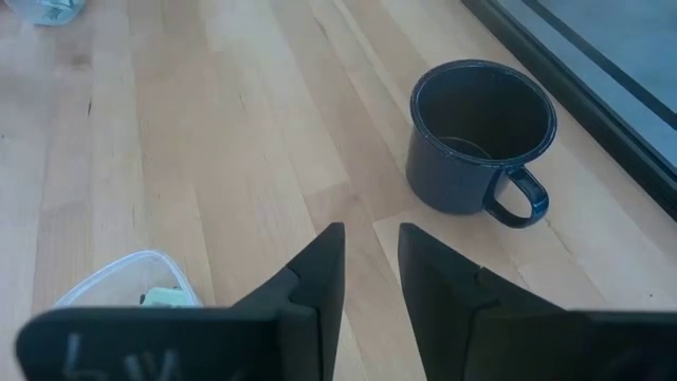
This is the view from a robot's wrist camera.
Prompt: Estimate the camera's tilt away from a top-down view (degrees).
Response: 30°

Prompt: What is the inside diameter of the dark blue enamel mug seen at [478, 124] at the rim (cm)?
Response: 8.9 cm

